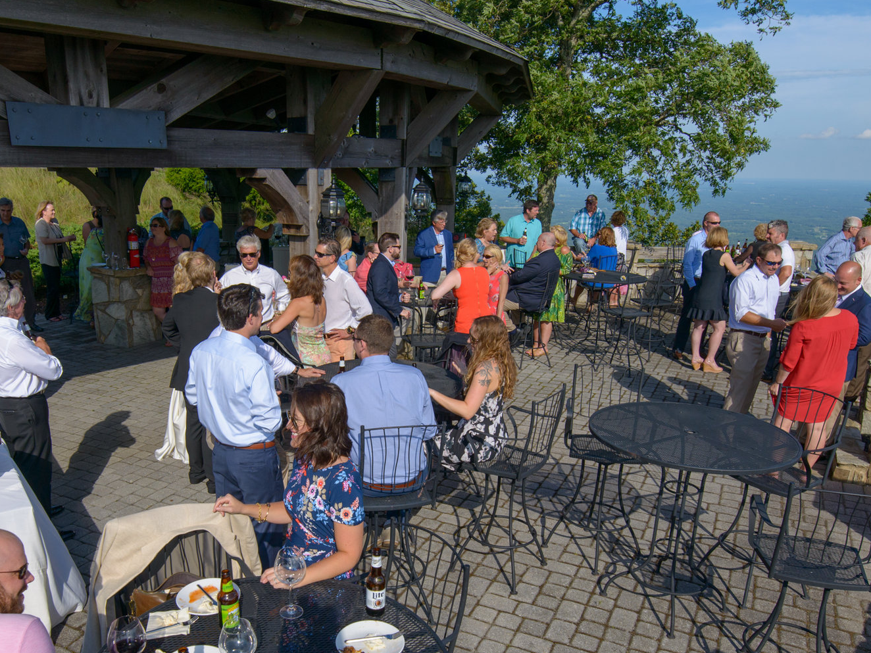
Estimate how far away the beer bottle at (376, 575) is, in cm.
305.9
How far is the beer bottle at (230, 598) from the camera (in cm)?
293.9
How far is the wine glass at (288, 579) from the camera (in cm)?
328.5
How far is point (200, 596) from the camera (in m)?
3.098
